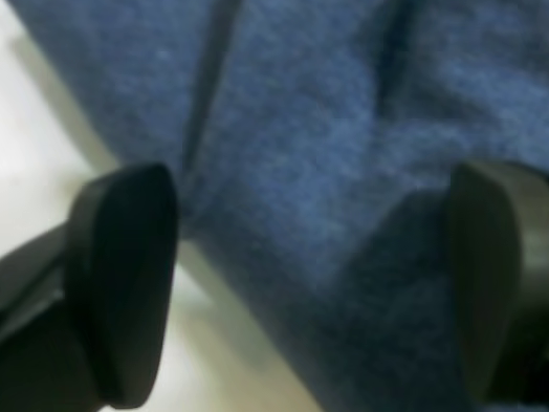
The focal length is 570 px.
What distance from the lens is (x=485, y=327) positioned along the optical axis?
0.085 m

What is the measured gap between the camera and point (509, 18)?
12.7 centimetres

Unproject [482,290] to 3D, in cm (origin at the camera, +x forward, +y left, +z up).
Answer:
(8.7, -3.3, -1.4)

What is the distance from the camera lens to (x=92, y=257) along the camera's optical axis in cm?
8.2

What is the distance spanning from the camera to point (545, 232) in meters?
0.074

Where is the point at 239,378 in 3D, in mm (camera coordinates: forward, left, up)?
(159, 9, -48)

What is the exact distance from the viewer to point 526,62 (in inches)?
4.99

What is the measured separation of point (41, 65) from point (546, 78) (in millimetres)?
125

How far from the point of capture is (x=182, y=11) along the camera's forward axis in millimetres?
135

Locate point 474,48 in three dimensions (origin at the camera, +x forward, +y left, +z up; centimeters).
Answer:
(12.6, -4.5, 3.5)

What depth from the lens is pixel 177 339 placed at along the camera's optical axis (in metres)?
0.161

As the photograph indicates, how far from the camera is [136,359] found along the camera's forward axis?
9.6cm

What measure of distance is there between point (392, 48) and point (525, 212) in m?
0.064

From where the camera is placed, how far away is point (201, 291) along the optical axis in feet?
0.523
